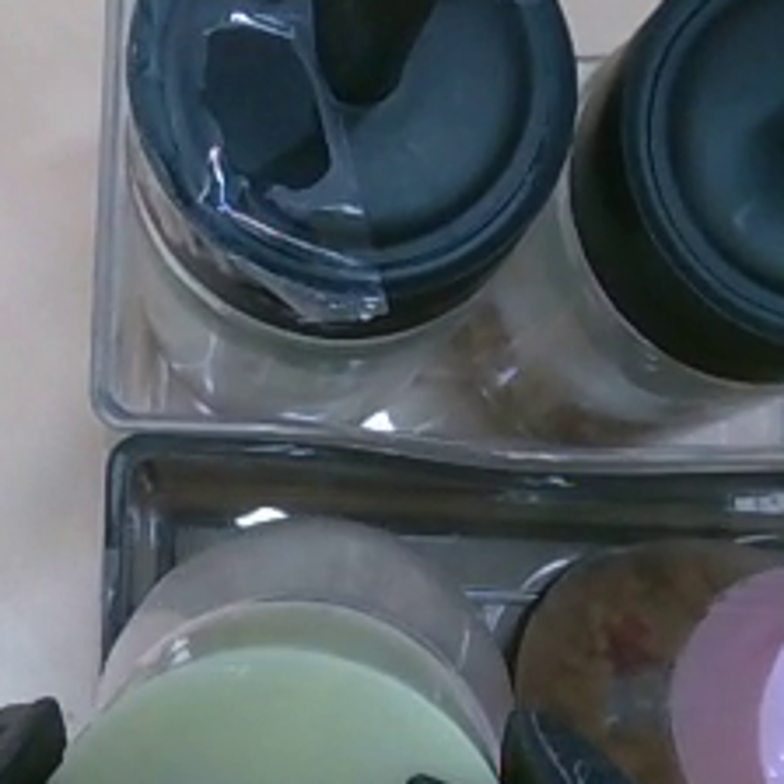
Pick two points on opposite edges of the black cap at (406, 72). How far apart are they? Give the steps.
Real size ≈ 6.0 cm
Edges: (150, 174), (560, 11)
Apparent size = √((560 − 150)² + (174 − 11)²) = 441 px
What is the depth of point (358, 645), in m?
0.127
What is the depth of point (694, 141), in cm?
18.7
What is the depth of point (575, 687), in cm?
24.8
